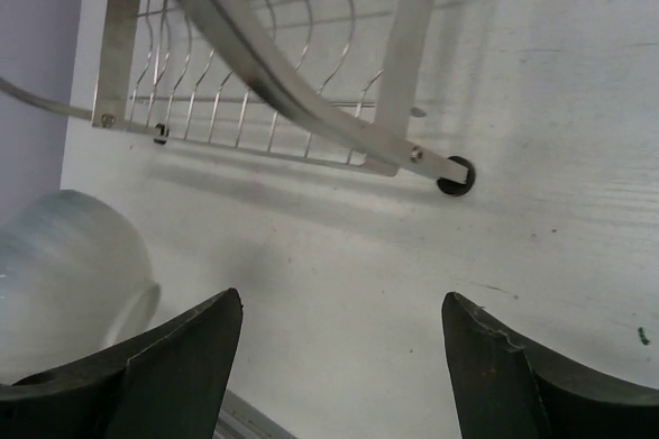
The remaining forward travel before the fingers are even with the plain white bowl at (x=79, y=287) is 0.046 m.
